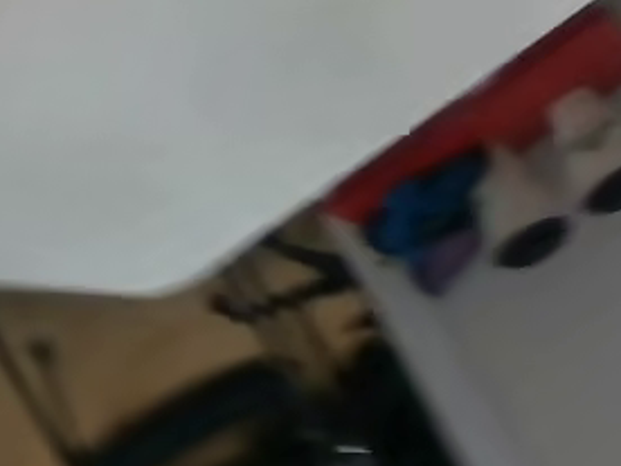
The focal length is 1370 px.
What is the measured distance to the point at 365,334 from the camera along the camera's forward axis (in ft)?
11.09

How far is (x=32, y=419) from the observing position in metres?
3.00

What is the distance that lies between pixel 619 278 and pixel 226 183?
102.3cm

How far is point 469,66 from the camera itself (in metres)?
0.70

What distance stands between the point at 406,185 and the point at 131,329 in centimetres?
161.2

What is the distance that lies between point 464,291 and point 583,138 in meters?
0.25

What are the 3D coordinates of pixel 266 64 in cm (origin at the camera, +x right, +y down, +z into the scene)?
(-1.8, -7.1, 57.7)

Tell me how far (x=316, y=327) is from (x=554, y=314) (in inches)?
66.16

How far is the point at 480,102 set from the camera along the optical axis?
1558 millimetres

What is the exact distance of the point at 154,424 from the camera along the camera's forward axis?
9.758ft

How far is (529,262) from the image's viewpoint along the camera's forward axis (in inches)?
64.27

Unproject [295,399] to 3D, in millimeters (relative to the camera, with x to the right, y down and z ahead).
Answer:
(-32, 368, 3024)

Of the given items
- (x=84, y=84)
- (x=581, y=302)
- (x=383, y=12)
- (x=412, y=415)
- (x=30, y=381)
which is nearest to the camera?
(x=84, y=84)

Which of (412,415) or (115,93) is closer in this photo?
(115,93)

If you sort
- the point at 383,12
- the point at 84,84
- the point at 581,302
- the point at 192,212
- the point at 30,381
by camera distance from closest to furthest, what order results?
the point at 84,84
the point at 383,12
the point at 192,212
the point at 581,302
the point at 30,381

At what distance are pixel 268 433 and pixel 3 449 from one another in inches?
23.85

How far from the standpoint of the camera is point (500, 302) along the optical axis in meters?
1.68

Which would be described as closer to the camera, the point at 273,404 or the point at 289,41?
the point at 289,41

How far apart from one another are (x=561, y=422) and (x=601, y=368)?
0.08 metres

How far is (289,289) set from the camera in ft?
10.54

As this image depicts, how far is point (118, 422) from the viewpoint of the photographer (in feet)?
9.94

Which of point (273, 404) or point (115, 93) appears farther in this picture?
point (273, 404)

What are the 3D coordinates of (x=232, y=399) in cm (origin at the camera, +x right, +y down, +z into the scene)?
(-16.6, 35.8, 293.9)
